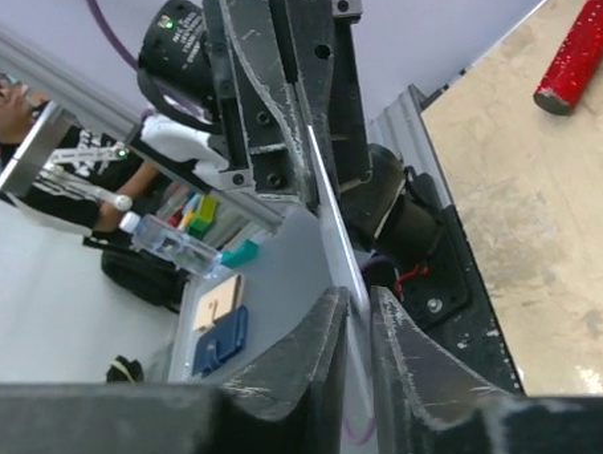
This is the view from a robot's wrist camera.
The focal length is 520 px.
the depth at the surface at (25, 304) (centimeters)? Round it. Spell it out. Two hundred sixty-eight centimetres.
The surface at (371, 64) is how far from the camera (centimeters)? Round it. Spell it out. Seventy-two centimetres.
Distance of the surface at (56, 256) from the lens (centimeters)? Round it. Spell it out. Two hundred ninety-one centimetres.
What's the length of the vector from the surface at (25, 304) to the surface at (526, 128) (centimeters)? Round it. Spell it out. Two hundred seventy-two centimetres.
